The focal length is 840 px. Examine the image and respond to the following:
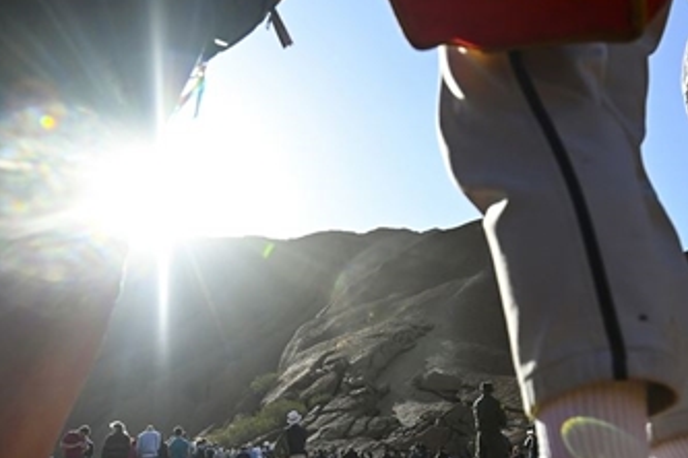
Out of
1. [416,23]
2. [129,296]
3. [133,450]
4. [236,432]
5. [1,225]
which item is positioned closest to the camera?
[416,23]

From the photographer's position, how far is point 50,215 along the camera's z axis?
5.18ft

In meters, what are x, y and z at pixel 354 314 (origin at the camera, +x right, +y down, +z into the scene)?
(0.70, 5.28, 51.11)

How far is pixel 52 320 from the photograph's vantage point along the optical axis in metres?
1.45

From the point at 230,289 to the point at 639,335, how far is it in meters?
66.4

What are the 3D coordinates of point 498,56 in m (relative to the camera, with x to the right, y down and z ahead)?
(0.20, -0.22, 1.06)

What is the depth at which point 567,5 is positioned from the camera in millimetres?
922

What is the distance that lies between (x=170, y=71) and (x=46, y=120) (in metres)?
0.27

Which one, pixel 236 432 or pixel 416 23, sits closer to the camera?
pixel 416 23

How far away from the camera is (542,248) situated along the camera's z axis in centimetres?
92

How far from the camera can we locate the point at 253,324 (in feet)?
205

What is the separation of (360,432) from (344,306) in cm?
2622

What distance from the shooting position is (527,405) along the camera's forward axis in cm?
92

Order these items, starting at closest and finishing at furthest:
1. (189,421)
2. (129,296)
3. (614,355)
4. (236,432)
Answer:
1. (614,355)
2. (236,432)
3. (189,421)
4. (129,296)

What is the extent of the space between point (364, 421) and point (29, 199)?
28.9m

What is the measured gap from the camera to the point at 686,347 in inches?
43.9

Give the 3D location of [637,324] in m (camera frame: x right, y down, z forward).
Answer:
(0.31, 0.10, 0.86)

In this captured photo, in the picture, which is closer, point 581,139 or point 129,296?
point 581,139

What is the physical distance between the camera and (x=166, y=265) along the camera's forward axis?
67675 mm

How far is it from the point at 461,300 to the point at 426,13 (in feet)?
150

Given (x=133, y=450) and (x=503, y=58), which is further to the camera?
(x=133, y=450)

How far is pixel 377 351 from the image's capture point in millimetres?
37630

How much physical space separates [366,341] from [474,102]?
3893 centimetres
